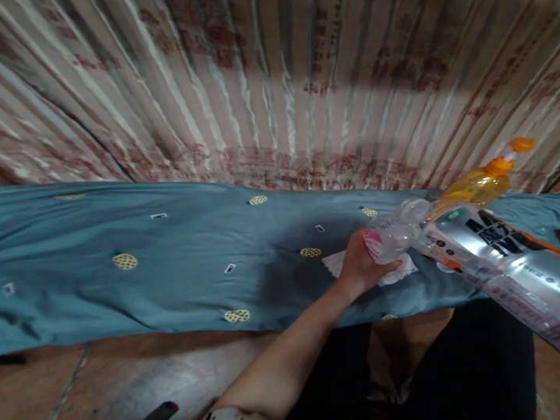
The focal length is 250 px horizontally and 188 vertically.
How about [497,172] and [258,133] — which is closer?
[497,172]

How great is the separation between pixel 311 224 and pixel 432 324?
0.679m

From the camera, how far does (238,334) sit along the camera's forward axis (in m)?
0.802

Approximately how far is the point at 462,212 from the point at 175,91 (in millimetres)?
996

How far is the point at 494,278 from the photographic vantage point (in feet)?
0.500

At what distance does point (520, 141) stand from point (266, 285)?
0.483 meters

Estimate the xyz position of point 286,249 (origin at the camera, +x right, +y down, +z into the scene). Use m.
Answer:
(0.014, 0.100, 0.480)

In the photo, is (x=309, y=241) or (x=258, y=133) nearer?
(x=309, y=241)

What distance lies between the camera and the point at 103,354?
0.800 m

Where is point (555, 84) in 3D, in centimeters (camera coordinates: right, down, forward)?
(89.3, -56.3, 66.8)

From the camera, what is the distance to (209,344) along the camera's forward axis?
774 millimetres

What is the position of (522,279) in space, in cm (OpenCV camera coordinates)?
(16.9, 6.4, 13.4)

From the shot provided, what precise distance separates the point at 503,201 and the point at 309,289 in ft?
1.813

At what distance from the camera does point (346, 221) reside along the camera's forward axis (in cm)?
52.7

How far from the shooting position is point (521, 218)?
47.3 cm

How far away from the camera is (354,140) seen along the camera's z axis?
3.344 ft

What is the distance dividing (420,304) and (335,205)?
0.317m

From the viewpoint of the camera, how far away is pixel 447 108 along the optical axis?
0.771m

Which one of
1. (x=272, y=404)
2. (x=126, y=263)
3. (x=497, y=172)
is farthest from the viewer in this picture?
(x=126, y=263)

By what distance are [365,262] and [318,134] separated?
83.1 centimetres

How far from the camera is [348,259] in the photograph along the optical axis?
1.198ft

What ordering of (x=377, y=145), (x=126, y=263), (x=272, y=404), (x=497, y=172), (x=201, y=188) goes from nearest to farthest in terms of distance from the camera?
(x=272, y=404) → (x=497, y=172) → (x=126, y=263) → (x=201, y=188) → (x=377, y=145)

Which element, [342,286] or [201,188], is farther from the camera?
[201,188]
